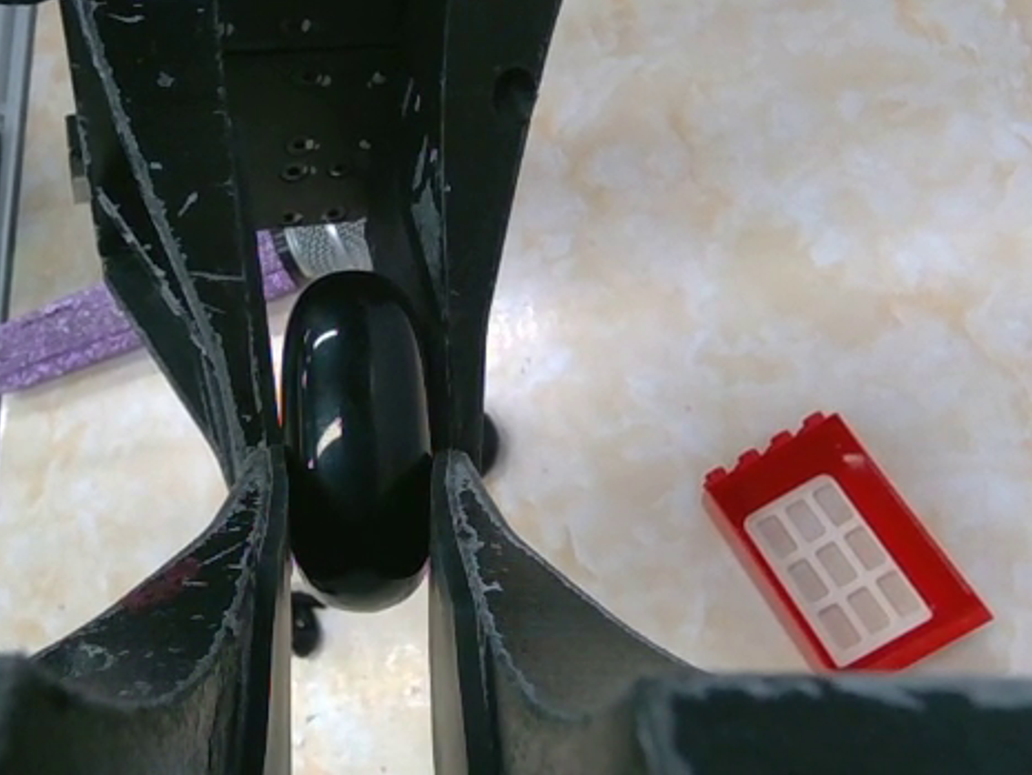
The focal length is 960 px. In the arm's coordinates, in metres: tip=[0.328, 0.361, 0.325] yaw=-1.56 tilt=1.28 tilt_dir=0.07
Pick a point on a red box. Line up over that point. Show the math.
Red box: at (864, 589)
Spot straight below the gripper: (521, 653)
Error right in the image ≈ 0.146 m
Error up in the image ≈ 0.021 m
Image right, in the arm's axes = (cos(yaw), sin(yaw)) = (cos(-1.56), sin(-1.56)) = (0.011, -1.000)
Image up, in the arm's axes = (-sin(yaw), cos(yaw)) = (1.000, 0.011)
Move = error right × image right + error up × image up = 0.146 × (0.011, -1.000) + 0.021 × (1.000, 0.011) = (0.023, -0.146) m
Goal = tip + move = (0.328, 0.361) + (0.023, -0.146) = (0.351, 0.215) m
Distance to move = √(0.023² + (-0.146)²) = 0.148 m
Lined up before the move (within 0.02 m)? 0.148 ≥ 0.02, so no
